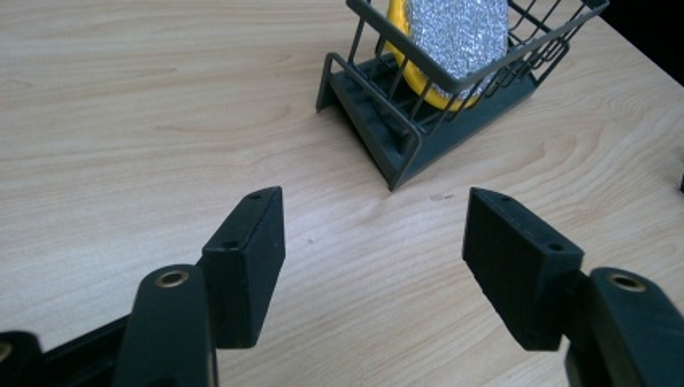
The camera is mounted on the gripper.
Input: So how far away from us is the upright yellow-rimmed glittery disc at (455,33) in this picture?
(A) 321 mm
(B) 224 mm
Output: B
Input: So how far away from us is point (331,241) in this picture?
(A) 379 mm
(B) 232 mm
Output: B
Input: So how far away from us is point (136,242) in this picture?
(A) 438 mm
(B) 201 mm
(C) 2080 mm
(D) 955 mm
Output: B
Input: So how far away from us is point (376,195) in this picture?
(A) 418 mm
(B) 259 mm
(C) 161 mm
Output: B
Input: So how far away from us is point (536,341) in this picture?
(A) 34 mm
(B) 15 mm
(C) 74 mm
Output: C
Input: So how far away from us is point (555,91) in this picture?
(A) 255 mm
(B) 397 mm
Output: B
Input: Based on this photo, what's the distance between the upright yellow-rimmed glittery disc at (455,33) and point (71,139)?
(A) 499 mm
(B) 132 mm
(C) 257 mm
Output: C
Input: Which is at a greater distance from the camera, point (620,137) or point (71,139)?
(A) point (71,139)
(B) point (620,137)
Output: B
